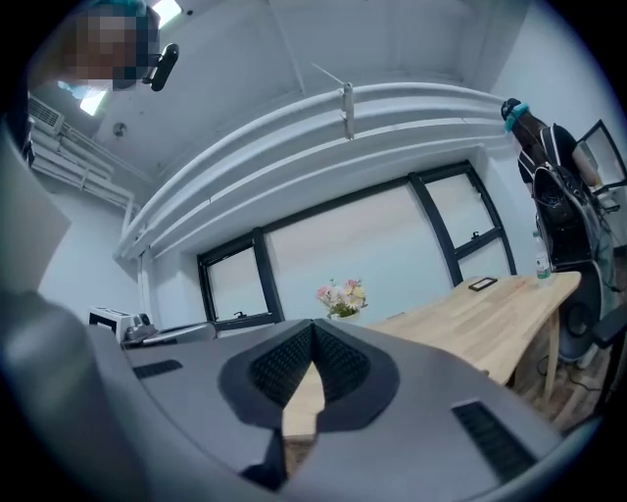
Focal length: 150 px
Operator: Which of these is closer to the viewer: the point at 216,321 or the point at 380,161?
Robot: the point at 380,161
Operator: At what distance from the camera does the point at 337,278 appear?
Robot: 1.34 m
Operator: Does the point at 371,312 appear deeper in the image than the point at 296,212? Write 1 for yes and 0 for no.
Robot: 0
Operator: Need depth of the point at 345,252 from the camera.
Robot: 1.36 m
Operator: What's the depth to the point at 232,127?
Robot: 1.36 m
Operator: What distance separates the point at 337,278 from the point at 216,321?
Robot: 1.50 m
Operator: I'd like to know the distance between the point at 232,127 and the point at 371,312.
Robot: 2.53 m
